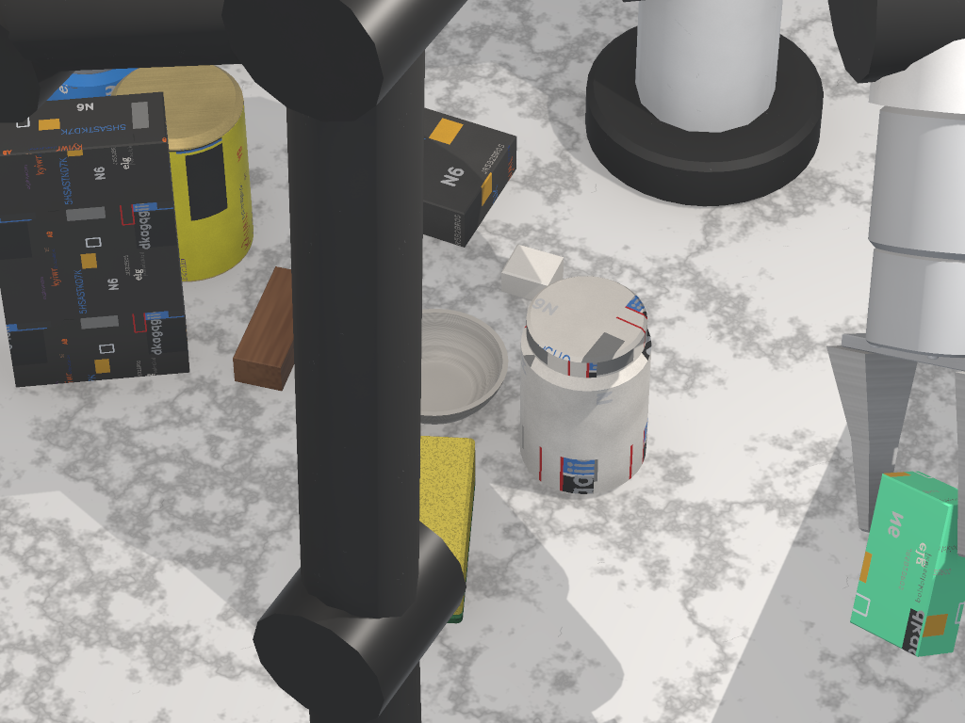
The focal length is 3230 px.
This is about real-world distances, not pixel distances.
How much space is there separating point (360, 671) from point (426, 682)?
250mm

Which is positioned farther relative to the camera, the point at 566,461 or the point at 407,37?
the point at 566,461

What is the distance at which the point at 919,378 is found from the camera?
5.810ft

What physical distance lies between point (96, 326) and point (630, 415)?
29.6 cm

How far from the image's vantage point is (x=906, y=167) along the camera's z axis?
1405mm

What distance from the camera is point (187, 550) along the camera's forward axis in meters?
1.69

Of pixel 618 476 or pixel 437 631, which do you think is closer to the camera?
pixel 437 631

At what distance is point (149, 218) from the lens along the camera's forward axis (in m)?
1.69

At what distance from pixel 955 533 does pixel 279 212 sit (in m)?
0.57

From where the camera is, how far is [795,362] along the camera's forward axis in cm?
177.9

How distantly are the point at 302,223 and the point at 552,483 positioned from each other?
512 mm

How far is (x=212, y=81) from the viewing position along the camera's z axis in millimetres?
1775

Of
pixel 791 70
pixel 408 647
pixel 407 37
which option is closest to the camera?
pixel 407 37

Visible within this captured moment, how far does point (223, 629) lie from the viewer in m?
1.65

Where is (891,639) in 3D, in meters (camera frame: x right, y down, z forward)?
(0.184, 0.125, 1.450)

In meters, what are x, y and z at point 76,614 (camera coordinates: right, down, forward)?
(-0.208, 0.130, 1.659)

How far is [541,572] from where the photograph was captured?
1.68 meters
